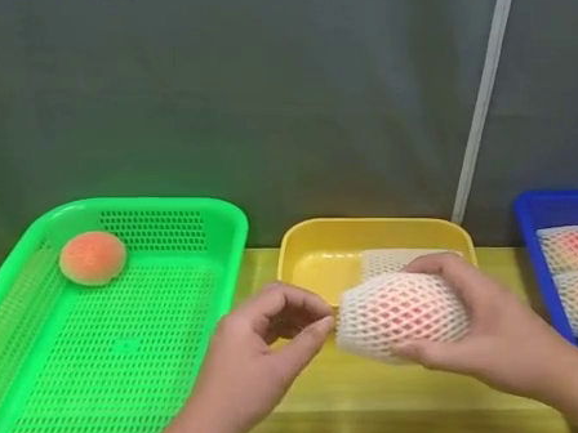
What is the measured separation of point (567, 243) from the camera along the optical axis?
0.716 meters

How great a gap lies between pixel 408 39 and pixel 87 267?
0.492 meters

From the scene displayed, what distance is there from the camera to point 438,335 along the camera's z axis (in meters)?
0.469

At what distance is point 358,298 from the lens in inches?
18.77

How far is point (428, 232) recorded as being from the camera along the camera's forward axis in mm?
752

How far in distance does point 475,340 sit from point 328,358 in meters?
0.286

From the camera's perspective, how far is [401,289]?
0.471 meters

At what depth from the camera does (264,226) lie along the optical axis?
32.68 inches

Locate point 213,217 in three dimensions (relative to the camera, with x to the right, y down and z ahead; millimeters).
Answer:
(-96, 1, 805)

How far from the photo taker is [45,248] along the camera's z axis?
78.6cm

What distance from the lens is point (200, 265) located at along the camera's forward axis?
839mm

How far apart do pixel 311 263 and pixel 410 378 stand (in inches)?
8.36

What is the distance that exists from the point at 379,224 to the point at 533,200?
0.201m

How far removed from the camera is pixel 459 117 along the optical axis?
67.5 centimetres

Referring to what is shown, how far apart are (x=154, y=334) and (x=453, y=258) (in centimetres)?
41.6

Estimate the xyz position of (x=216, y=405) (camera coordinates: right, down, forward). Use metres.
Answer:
(-0.051, 0.152, 0.461)

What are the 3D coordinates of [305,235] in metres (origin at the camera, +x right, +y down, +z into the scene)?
(0.022, 0.027, 0.772)
